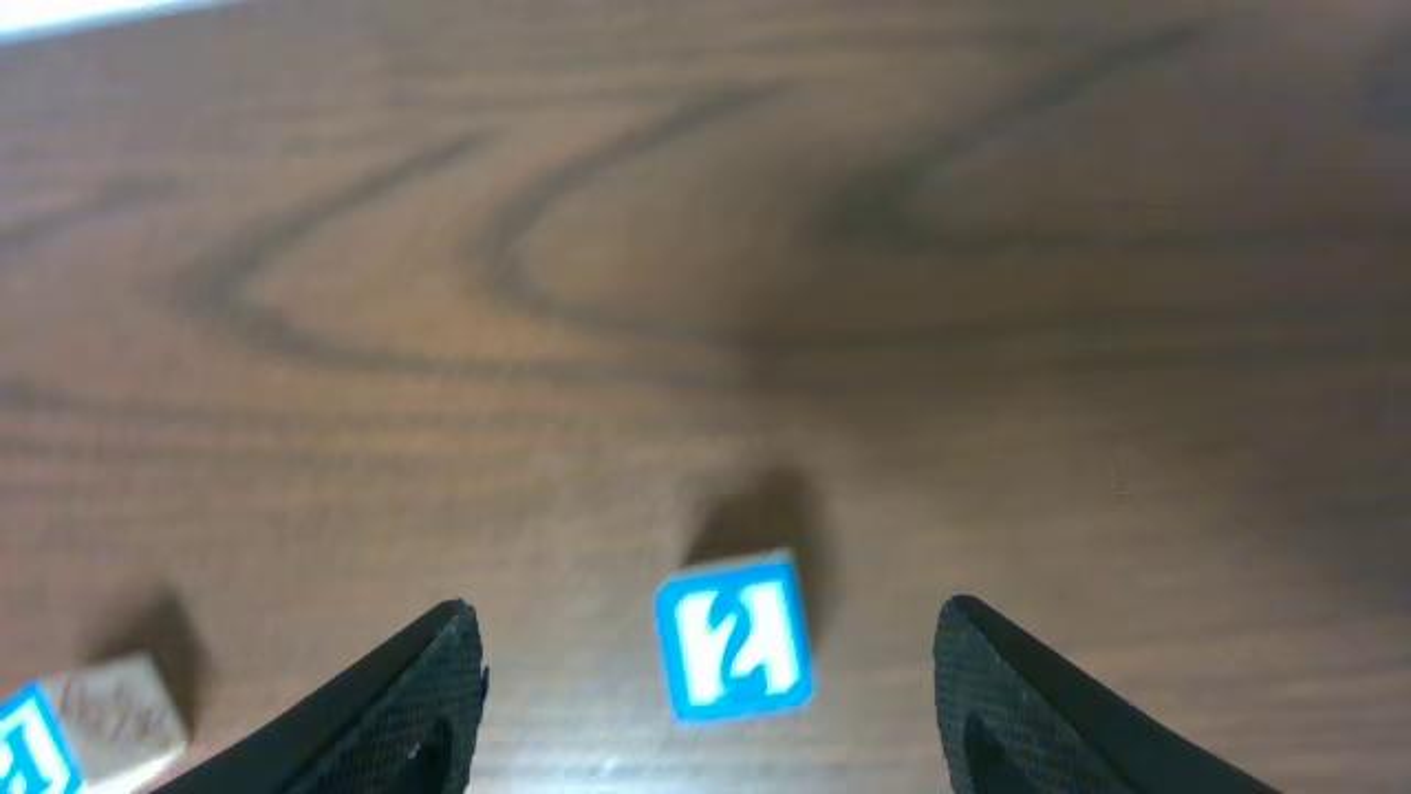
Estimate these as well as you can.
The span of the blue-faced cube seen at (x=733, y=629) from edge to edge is 0.031m.
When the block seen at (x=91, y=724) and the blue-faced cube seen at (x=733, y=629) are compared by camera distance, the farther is the block.
